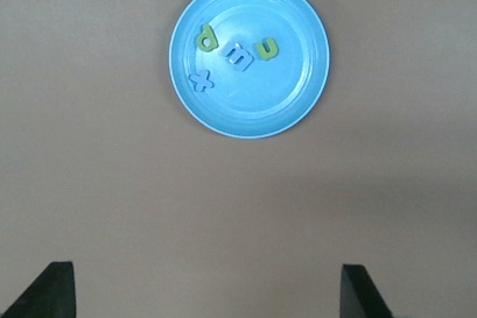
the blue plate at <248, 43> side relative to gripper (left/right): right
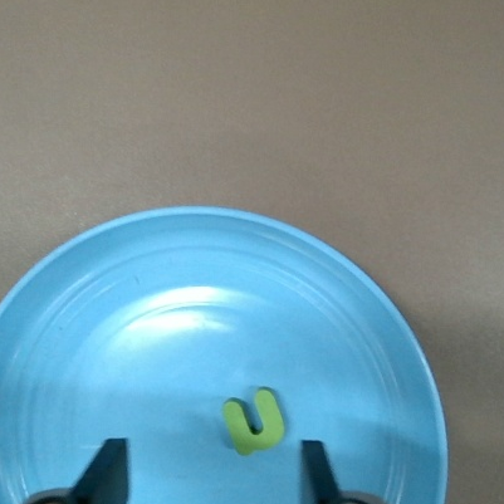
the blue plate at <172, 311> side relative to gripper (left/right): left
